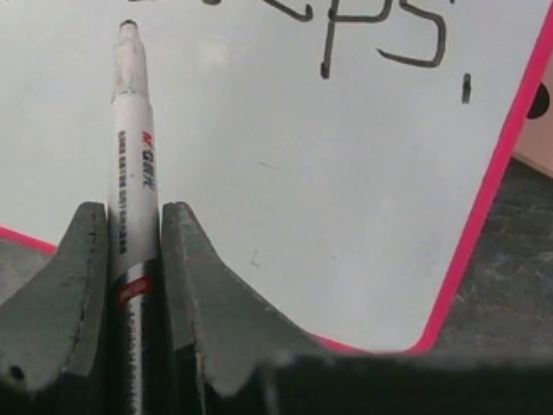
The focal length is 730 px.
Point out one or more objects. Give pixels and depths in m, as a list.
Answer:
- white marker [131, 133]: 0.148 m

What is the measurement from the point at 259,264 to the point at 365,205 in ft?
0.197

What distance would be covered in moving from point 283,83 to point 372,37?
0.039 metres

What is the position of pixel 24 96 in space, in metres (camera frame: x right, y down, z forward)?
(-0.118, -0.051, 0.323)

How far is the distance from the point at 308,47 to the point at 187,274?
0.197 metres

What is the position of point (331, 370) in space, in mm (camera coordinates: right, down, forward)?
(2, 7, 34)

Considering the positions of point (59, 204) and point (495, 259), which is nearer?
point (59, 204)

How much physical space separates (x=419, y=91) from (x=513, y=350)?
160 millimetres

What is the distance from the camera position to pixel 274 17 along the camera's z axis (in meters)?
0.278

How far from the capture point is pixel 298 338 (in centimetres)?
8.2

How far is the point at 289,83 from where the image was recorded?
0.291 meters

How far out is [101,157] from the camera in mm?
332

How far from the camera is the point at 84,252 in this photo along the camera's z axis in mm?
105

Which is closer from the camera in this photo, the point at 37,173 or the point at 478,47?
the point at 478,47

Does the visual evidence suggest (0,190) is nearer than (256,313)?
No

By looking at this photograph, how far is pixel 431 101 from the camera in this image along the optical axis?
283 millimetres

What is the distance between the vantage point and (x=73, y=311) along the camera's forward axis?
8.4 centimetres

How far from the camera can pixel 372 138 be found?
296 millimetres
